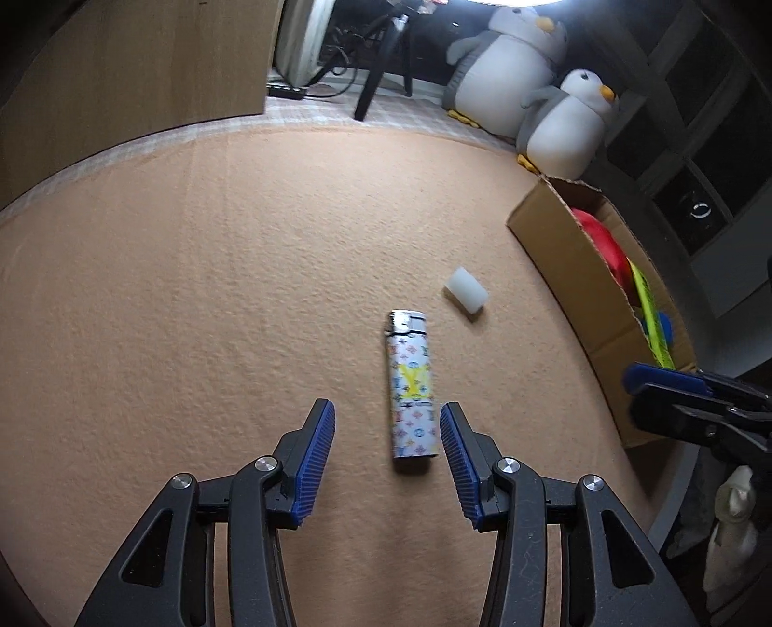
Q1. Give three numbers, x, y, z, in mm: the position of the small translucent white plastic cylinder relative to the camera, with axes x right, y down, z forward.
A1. 53, -24, 196

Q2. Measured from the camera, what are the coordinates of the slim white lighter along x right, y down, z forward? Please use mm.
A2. 13, 30, 152

